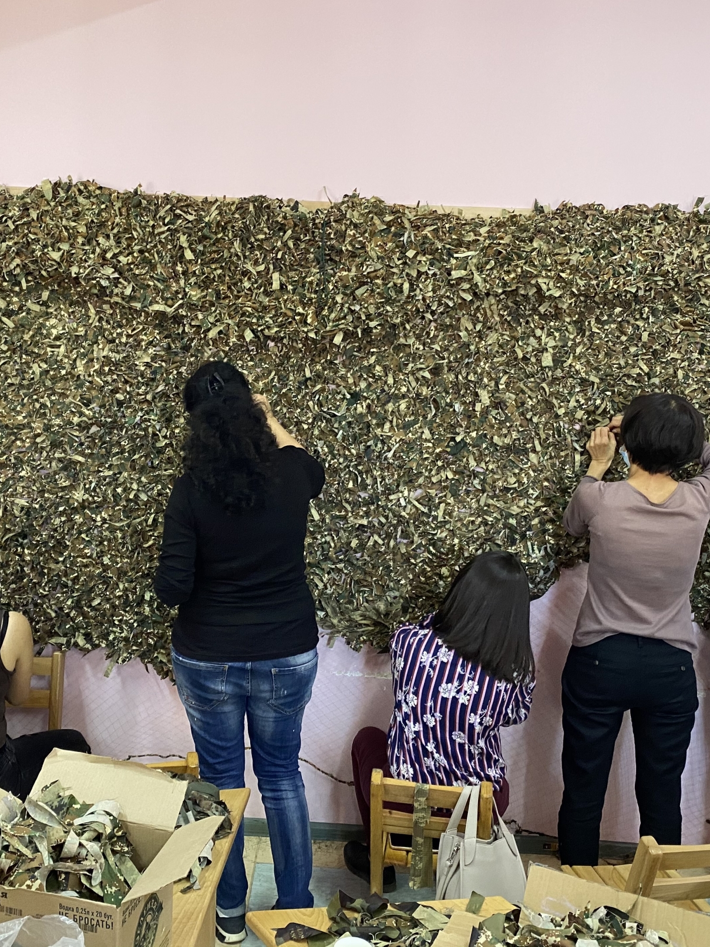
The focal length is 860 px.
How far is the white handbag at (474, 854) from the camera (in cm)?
179.8
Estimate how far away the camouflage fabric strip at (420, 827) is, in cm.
196.1
